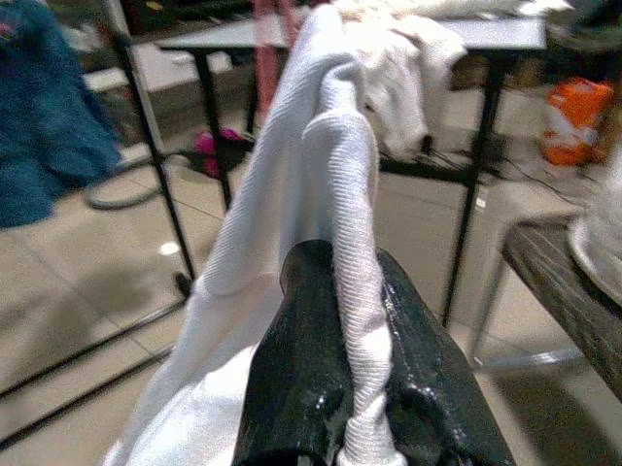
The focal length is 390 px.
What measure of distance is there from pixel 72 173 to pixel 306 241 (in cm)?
82.5

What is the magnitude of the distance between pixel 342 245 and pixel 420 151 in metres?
0.66

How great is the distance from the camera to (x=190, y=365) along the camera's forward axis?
0.12 meters

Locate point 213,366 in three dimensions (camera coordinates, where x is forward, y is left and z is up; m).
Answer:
(0.116, 0.029, -0.040)

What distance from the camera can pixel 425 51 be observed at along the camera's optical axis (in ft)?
1.86

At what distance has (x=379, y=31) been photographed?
607mm

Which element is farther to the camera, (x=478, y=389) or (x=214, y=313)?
(x=214, y=313)

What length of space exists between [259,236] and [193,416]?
0.184ft

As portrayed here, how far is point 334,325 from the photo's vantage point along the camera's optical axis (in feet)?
0.20

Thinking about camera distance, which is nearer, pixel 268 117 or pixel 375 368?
pixel 375 368

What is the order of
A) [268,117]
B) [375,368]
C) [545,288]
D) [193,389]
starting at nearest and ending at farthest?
[375,368]
[268,117]
[193,389]
[545,288]

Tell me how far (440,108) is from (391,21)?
6.21 inches

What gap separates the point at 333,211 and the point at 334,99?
2.5 cm

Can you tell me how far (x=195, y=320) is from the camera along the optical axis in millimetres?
112

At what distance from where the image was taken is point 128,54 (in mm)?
719

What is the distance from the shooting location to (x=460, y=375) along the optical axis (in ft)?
0.19

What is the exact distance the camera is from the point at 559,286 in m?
0.55

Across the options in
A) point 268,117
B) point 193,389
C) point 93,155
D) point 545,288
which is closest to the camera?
point 268,117

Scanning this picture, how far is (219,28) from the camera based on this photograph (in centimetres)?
92.0

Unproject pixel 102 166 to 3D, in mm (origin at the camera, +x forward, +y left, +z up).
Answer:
(793, 420, 128)

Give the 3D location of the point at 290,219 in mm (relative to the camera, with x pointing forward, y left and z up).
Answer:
(97, 5, 2)

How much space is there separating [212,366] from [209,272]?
30 mm
